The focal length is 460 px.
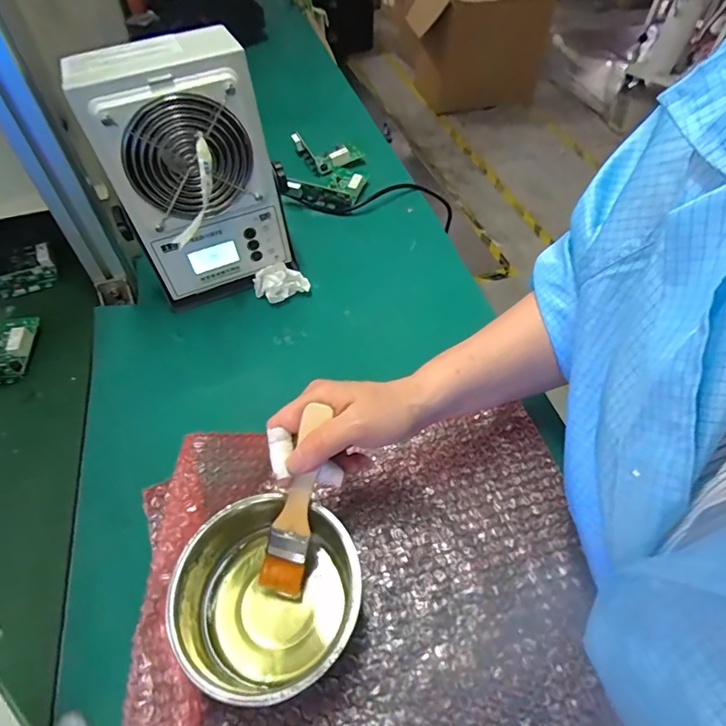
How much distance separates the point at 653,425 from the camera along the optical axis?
0.187 m

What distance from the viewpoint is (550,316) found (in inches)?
13.89

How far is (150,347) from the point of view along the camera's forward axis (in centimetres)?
51.9

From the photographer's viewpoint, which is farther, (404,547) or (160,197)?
(160,197)

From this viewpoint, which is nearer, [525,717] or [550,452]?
[525,717]

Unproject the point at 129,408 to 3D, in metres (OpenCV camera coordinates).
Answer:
(-0.242, 0.047, 0.469)

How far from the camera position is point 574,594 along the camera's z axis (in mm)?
345

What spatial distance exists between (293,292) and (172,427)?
0.690 feet

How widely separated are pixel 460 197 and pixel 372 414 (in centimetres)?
206.3

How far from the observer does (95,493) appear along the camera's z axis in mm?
467

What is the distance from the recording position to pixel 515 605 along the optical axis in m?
0.341

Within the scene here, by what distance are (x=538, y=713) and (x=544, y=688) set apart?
0.052ft

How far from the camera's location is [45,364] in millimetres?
508

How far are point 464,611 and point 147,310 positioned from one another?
46.9cm

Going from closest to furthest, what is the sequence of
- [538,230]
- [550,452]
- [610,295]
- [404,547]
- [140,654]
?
[610,295] < [140,654] < [404,547] < [550,452] < [538,230]

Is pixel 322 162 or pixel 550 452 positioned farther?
pixel 322 162

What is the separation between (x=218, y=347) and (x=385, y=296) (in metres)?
0.208

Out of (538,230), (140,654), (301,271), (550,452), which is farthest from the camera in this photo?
(538,230)

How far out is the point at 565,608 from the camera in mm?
340

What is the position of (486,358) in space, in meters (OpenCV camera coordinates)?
(0.092, -0.003, 0.341)

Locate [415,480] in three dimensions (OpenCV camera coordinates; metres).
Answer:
(0.047, 0.105, 0.407)

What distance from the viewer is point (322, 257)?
1.961 ft

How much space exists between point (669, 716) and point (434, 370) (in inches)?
8.57
